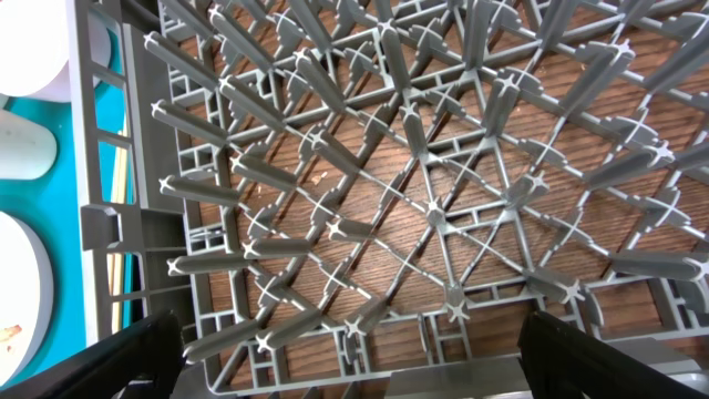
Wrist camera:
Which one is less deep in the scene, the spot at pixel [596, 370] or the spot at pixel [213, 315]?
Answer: spot at pixel [596, 370]
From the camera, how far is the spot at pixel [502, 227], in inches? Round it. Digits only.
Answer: 10
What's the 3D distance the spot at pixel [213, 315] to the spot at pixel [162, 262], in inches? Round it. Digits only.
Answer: 2
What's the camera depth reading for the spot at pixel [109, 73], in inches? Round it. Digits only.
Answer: 11
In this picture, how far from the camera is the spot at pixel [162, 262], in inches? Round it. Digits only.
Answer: 11
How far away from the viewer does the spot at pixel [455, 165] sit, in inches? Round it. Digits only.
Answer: 10
